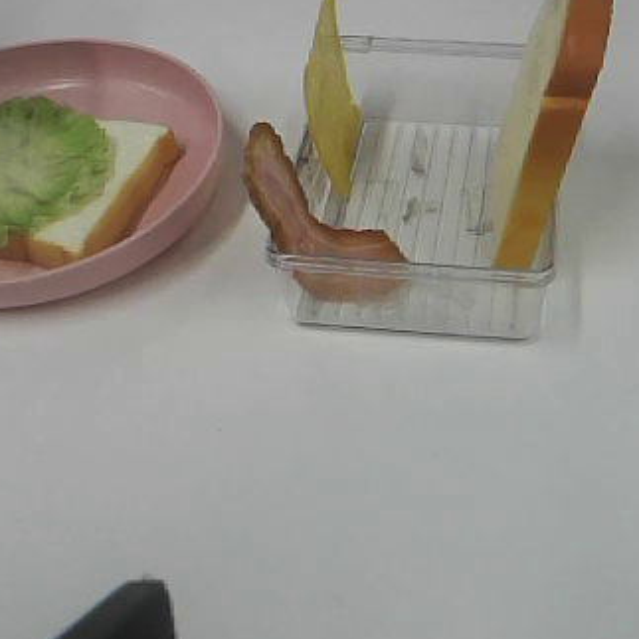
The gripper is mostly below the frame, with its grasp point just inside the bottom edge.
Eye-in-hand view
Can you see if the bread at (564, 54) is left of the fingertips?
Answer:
No
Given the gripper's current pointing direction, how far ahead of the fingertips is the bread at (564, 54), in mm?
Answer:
332
